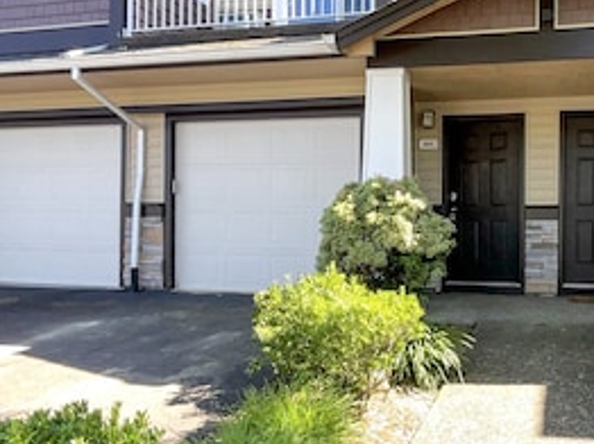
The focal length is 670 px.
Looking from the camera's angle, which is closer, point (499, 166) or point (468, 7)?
point (468, 7)

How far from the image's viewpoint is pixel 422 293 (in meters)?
7.86

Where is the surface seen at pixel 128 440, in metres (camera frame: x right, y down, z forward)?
(-0.49, 0.66, 2.20)

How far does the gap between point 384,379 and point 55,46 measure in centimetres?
734

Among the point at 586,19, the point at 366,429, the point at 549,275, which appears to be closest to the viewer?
the point at 366,429

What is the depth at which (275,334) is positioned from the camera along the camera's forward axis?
4.11m

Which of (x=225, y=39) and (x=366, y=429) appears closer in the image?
(x=366, y=429)

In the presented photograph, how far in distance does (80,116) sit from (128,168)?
3.35 feet

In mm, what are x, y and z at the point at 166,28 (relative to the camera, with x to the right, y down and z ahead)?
(-1537, -2379, 8448)

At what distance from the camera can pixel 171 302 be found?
8.23 metres

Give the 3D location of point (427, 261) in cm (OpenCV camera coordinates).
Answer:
(115, 34, 577)

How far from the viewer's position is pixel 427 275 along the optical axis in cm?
574

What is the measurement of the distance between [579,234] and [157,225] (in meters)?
5.40

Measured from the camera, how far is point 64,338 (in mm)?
6527

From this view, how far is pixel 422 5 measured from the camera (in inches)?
235

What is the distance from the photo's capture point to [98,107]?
31.3 ft

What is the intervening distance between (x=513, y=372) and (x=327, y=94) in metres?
4.63

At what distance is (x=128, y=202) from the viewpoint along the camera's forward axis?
30.9ft

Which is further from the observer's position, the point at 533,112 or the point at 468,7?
the point at 533,112

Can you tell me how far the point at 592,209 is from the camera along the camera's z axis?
782 centimetres

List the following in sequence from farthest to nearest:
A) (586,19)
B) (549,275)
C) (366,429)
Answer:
(549,275), (586,19), (366,429)

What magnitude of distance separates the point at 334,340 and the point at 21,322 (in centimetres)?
448

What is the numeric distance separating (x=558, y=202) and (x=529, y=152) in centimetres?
71
